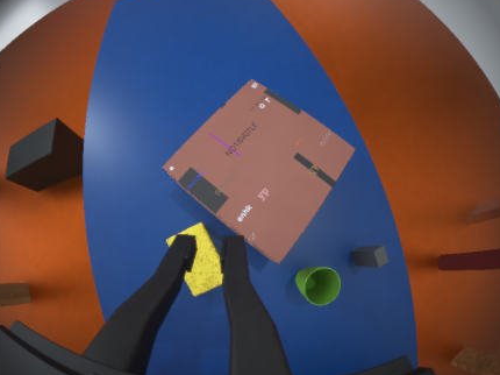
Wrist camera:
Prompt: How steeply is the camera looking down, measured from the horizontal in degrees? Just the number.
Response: 74

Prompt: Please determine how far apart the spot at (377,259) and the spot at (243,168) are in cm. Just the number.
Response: 23.3

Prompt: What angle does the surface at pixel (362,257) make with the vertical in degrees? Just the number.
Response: 0

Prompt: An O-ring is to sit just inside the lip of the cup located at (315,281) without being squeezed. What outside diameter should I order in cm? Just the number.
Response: 5.0

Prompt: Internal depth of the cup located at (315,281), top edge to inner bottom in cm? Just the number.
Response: 7.5

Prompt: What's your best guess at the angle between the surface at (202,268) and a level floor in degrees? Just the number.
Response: 0

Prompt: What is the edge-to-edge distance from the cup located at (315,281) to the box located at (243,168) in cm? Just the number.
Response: 4.5

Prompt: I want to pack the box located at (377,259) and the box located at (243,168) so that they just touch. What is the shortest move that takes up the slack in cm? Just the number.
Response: 11.2

